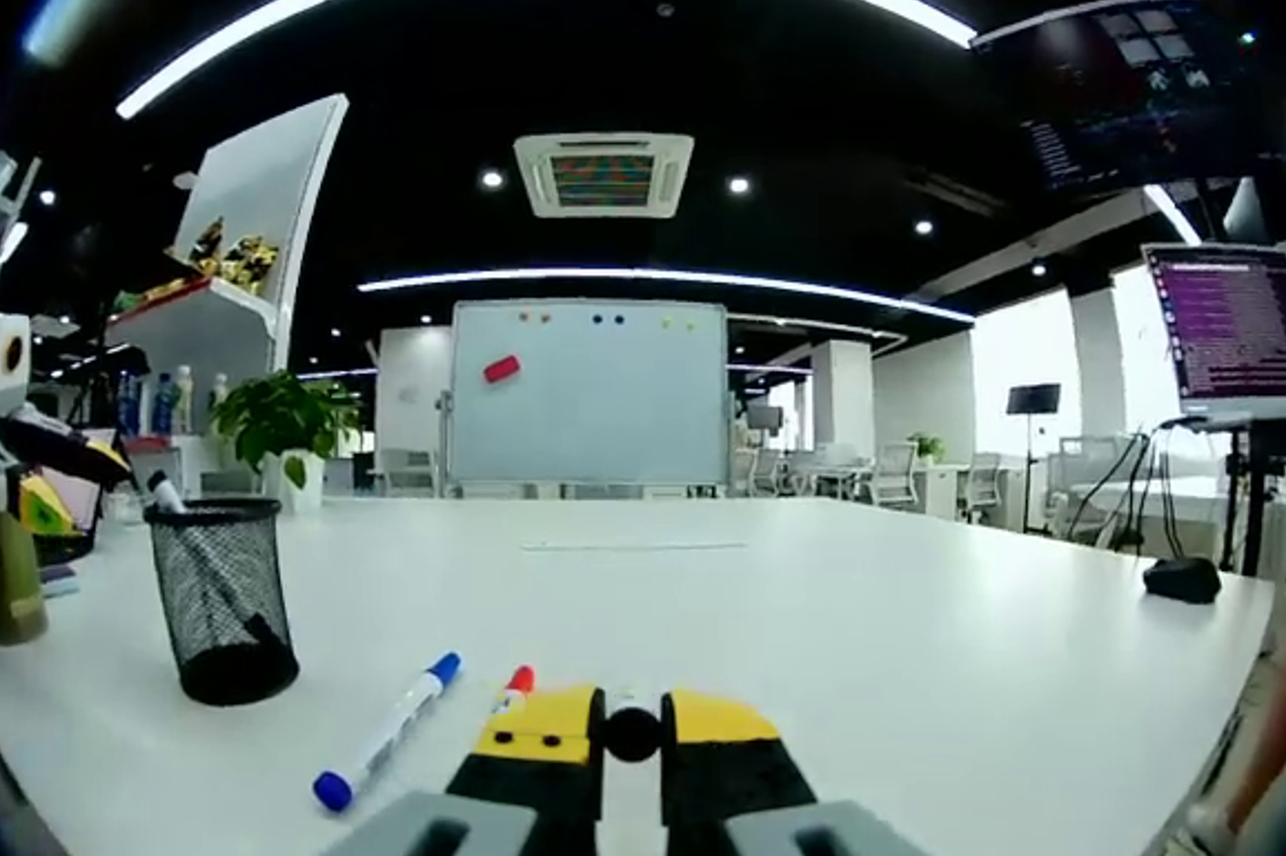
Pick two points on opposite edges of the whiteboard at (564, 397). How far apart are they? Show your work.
Physical size ≈ 93.1 cm
Opposite edges: (439, 397), (730, 397)
Size in pixels = 730 - 439 = 291 px
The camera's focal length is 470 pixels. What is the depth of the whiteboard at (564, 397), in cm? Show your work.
Distance from the camera = focal length × physical size / size in pixels = 470 × 93.1 / 291 = 150.4 cm
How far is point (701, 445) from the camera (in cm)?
146.7
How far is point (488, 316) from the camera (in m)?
1.395
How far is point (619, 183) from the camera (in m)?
2.420
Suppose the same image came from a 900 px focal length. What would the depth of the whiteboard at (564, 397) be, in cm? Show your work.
Distance from the camera = focal length × physical size / size in pixels = 900 × 93.1 / 291 = 287.9 cm
